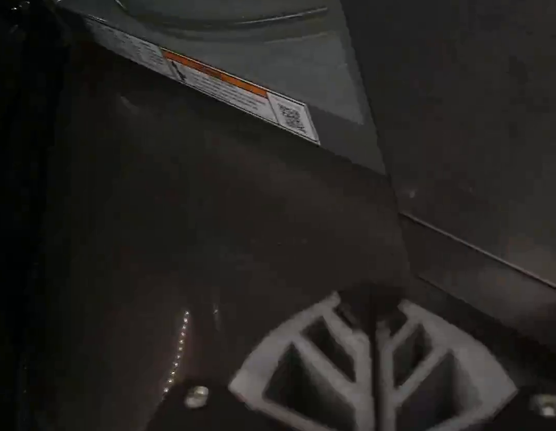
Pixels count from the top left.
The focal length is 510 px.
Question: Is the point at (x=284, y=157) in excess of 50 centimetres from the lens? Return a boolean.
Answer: false

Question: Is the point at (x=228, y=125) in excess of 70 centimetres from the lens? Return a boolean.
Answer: false

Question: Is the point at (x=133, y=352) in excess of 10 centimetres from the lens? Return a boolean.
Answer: true

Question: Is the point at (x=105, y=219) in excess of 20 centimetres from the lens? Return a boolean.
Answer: true

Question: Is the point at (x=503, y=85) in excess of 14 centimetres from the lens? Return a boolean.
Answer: false

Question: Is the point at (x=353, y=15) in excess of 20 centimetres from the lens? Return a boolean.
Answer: false

